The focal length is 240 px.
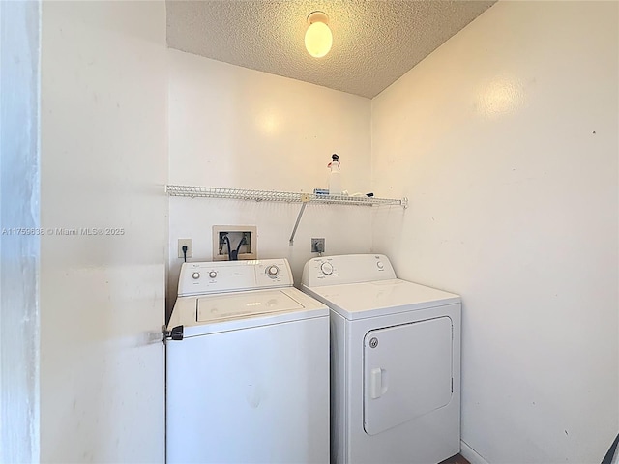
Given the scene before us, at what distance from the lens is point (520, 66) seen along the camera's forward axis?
1.12 metres

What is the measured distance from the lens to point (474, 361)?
51.9 inches

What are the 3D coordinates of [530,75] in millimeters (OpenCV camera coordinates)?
(993, -702, 1088)

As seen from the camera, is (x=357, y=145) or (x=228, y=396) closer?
(x=228, y=396)

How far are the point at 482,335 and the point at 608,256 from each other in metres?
0.64

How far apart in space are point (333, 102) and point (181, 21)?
114cm

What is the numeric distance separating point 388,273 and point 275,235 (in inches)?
35.7

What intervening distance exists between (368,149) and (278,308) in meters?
1.66

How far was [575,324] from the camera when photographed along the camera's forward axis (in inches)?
37.4

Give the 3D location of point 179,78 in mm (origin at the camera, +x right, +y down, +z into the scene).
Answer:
(-859, -1012, 1600)

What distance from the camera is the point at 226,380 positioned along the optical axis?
0.96m

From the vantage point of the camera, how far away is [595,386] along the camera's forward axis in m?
0.90

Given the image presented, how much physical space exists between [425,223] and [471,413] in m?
1.10

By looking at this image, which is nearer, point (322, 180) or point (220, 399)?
point (220, 399)

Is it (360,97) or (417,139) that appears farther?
(360,97)

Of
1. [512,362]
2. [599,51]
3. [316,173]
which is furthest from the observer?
[316,173]

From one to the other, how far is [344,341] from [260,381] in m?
0.40

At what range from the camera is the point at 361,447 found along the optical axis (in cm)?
113

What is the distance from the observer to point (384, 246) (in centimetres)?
201

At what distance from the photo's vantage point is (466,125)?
1.37 metres

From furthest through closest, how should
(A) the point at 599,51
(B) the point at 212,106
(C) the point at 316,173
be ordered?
1. (C) the point at 316,173
2. (B) the point at 212,106
3. (A) the point at 599,51

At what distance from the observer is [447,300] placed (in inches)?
52.3

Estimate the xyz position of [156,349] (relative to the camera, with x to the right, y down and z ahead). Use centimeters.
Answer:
(-44, 34, 70)
